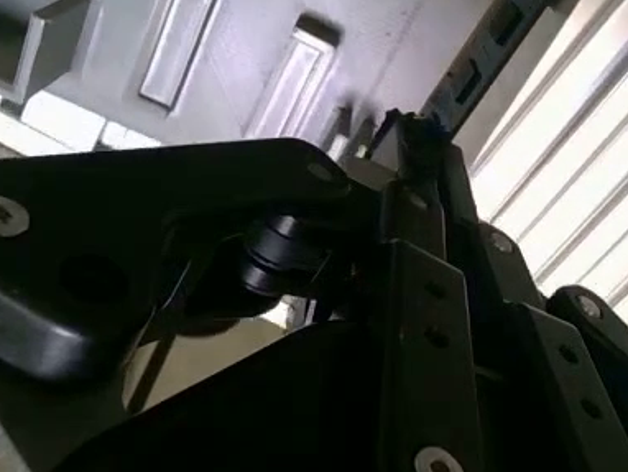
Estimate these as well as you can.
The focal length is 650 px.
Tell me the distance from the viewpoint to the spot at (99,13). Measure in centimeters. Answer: Approx. 24.8 centimeters.
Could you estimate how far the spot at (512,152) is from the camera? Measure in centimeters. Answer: Approx. 26.9 centimeters.
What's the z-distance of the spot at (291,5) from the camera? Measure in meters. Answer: Approx. 0.239 meters.
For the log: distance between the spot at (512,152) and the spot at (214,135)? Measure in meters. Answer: Approx. 0.125 meters.
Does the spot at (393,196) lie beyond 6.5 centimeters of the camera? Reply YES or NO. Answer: YES.
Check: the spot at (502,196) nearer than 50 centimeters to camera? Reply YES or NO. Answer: YES.
